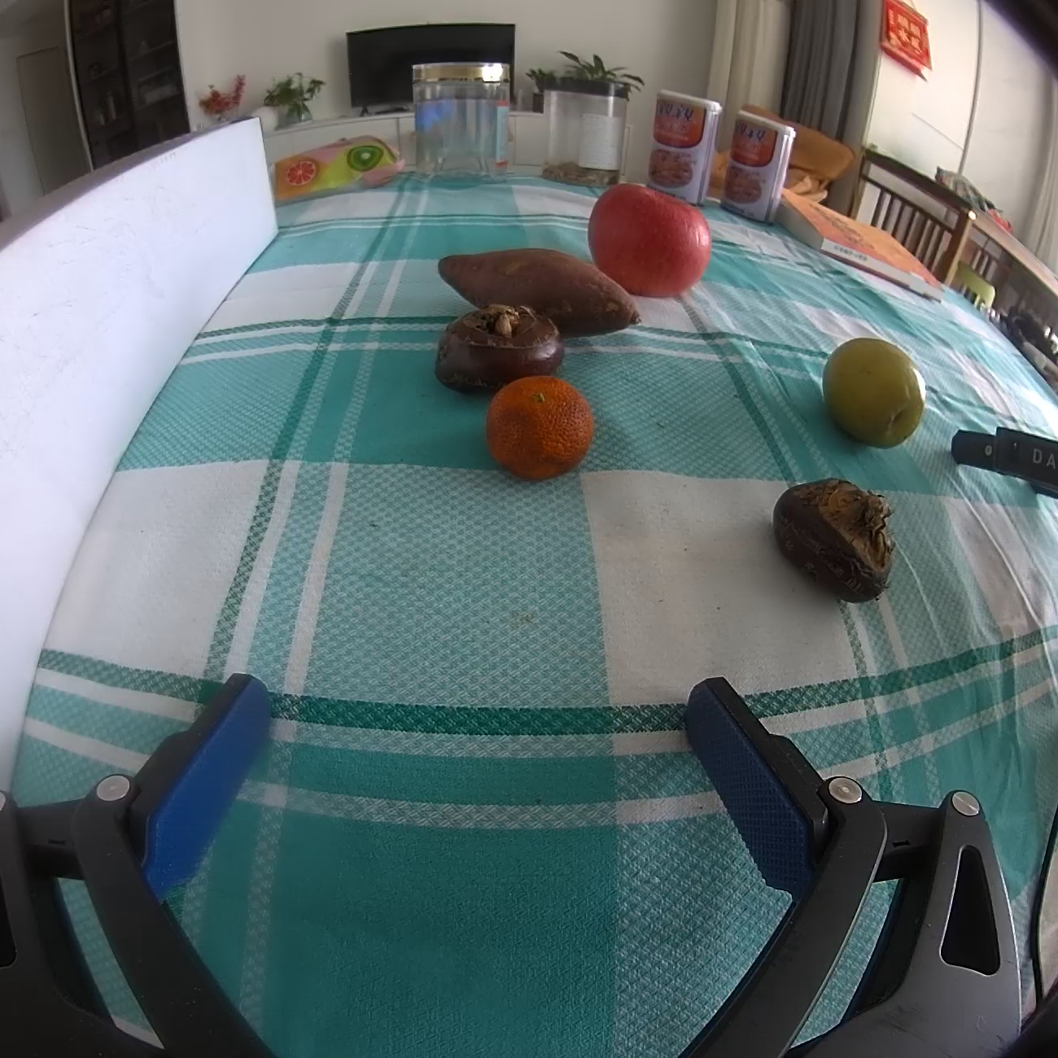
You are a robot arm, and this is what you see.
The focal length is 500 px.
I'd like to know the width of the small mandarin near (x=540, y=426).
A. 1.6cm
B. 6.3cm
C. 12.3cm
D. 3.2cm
D.

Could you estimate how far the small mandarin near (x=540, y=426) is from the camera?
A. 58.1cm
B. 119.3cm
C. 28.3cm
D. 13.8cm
D.

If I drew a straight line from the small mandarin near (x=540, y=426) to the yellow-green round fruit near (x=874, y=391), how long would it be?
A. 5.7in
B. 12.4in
A.

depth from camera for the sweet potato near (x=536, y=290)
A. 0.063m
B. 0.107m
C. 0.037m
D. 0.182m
D.

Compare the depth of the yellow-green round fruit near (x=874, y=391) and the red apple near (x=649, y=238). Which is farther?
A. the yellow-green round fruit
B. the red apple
B.

